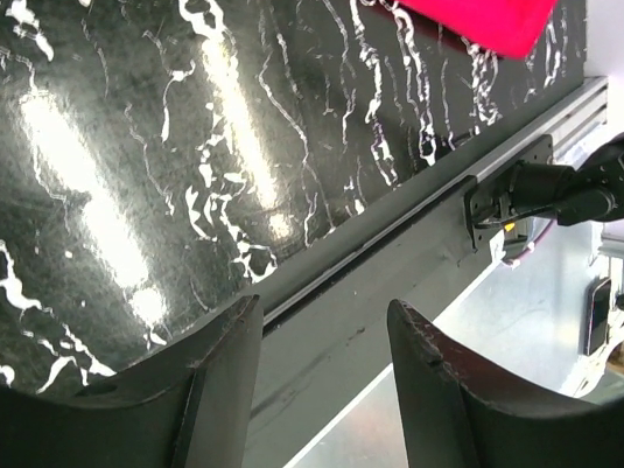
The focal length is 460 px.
If I'm looking through this camera, how far away is the surface at x=153, y=65 (cm)? -> 26.5 cm or so.
Check if the surface at x=412, y=300 is closer to camera than the surface at x=538, y=79. True or false? -> True.
Which is further off, the surface at x=282, y=162 or the surface at x=203, y=112? -> I'd go with the surface at x=282, y=162.
